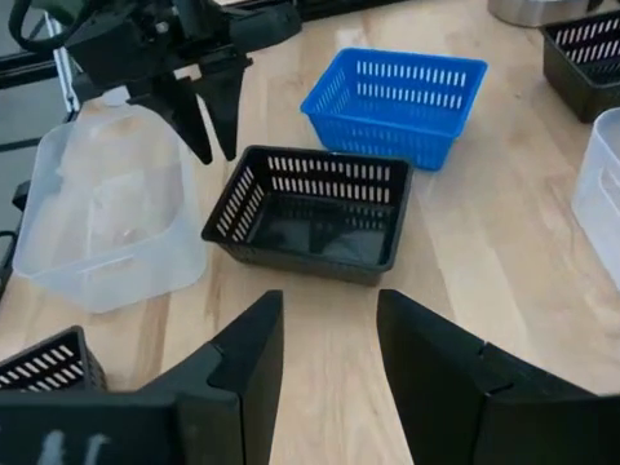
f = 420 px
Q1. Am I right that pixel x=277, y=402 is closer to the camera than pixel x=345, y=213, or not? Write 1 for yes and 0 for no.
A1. 1

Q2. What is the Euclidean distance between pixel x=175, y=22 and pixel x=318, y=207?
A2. roughly 0.202 m

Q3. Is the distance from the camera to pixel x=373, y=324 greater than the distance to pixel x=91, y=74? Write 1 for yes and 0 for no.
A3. 1

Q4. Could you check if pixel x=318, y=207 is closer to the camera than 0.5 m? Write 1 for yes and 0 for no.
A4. 1

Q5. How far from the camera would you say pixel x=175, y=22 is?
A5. It's 0.255 m away.

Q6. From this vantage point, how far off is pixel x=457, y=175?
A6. It's 0.400 m away.

